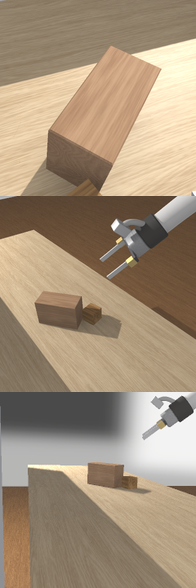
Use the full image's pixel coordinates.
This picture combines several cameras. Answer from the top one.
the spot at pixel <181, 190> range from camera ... 12.1 inches.
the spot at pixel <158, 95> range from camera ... 15.0 inches.
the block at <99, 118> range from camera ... 9.7 inches.
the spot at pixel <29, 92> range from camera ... 13.7 inches.
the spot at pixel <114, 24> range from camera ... 18.0 inches.
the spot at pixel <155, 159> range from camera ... 12.8 inches.
